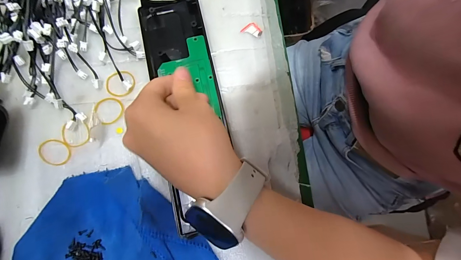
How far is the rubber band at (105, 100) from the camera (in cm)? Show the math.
Edge pixels: (93, 110), (123, 110)
True size ≈ 3.2 cm
Apparent size = 123 − 93 = 30 px
Focal length ≈ 240 px
Depth = focal length × true size ÷ apparent size = 240 × 3.2 ÷ 30 = 25.6 cm
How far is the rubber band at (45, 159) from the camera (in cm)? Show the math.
Edge pixels: (37, 152), (71, 152)
True size ≈ 3.3 cm
Apparent size = 71 − 37 = 34 px
Depth = focal length × true size ÷ apparent size = 240 × 3.3 ÷ 34 = 23.3 cm
